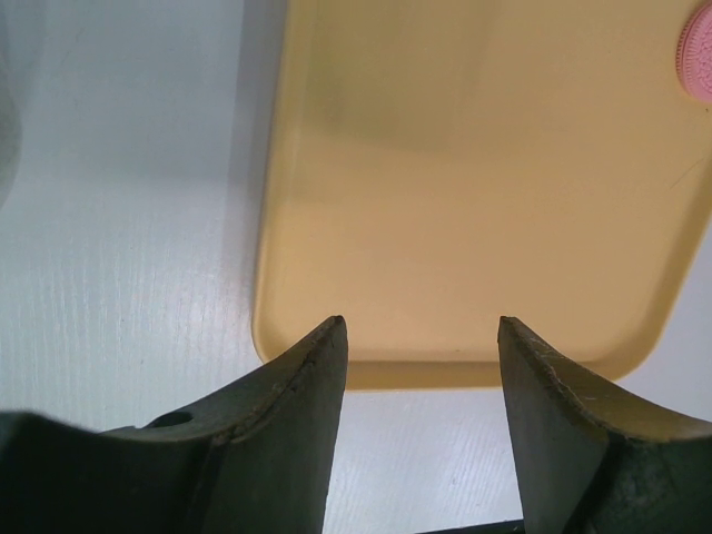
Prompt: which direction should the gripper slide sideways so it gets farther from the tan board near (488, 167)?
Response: left

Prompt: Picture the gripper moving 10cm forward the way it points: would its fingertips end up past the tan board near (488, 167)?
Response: yes

